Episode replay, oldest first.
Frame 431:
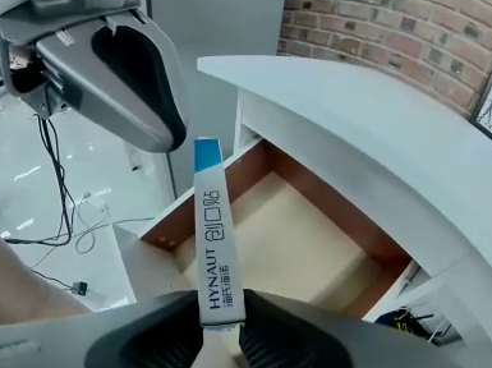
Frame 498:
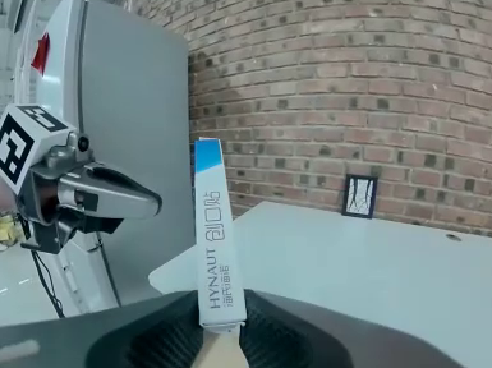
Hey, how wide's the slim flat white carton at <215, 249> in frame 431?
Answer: 0.021 m
